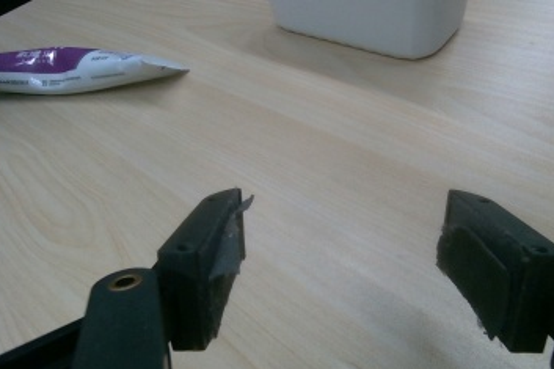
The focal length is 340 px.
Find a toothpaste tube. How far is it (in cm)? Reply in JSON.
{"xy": [54, 69], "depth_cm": 26.8}
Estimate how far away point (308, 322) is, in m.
0.14
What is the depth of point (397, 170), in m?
0.17
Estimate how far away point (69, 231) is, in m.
0.19
